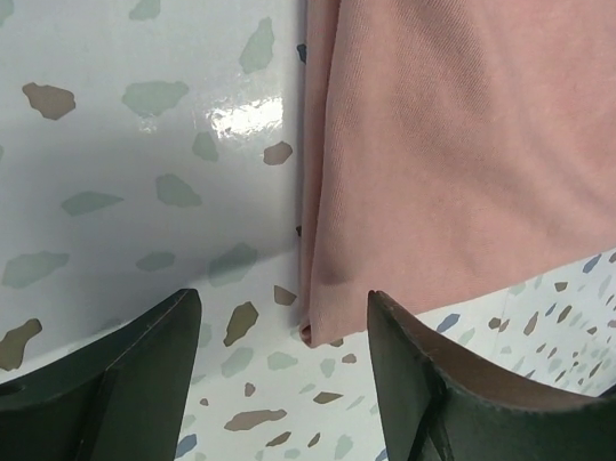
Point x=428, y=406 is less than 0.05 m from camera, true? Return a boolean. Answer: False
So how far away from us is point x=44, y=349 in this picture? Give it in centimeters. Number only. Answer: 13.7
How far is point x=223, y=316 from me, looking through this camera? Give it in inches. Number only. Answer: 6.6
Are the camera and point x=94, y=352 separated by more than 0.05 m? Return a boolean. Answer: True
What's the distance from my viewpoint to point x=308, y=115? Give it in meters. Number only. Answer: 0.142
